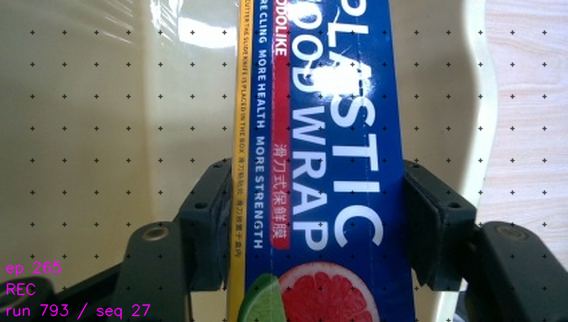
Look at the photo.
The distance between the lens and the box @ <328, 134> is 9 centimetres.
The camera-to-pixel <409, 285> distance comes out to 8 centimetres.
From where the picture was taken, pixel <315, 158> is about 9 centimetres away.
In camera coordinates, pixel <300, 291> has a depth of 8 centimetres.
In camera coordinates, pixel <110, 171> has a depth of 16 centimetres.
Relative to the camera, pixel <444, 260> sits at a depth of 7 centimetres.
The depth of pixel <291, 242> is 8 centimetres.
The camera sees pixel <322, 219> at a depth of 8 centimetres.
